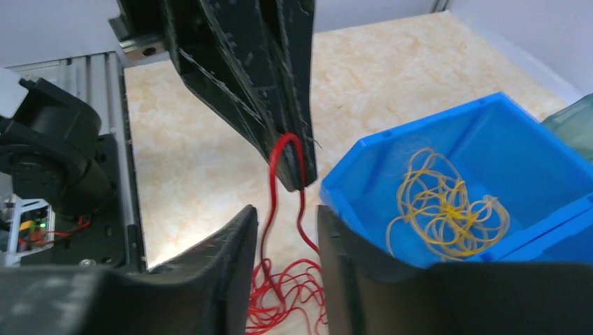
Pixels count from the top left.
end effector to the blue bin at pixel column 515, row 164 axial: 15 centimetres
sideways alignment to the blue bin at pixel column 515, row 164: right by 27 centimetres
